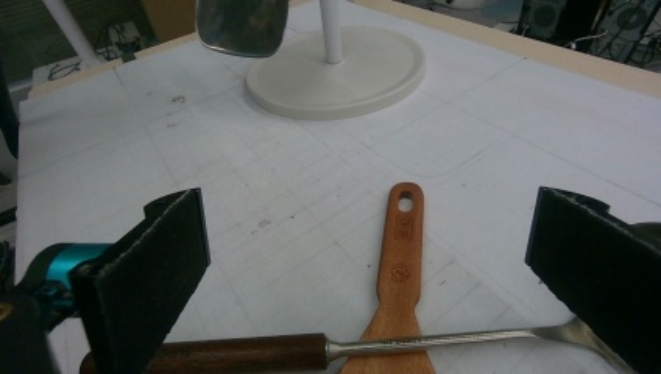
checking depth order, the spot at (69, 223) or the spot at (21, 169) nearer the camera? The spot at (69, 223).
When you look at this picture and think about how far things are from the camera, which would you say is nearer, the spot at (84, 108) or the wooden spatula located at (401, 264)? The wooden spatula located at (401, 264).
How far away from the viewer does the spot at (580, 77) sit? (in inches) 13.2 in.
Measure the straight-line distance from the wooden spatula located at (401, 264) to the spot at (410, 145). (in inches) 4.9 in.
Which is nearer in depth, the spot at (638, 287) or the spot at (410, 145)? The spot at (638, 287).
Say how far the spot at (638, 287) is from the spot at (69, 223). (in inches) 13.4 in.
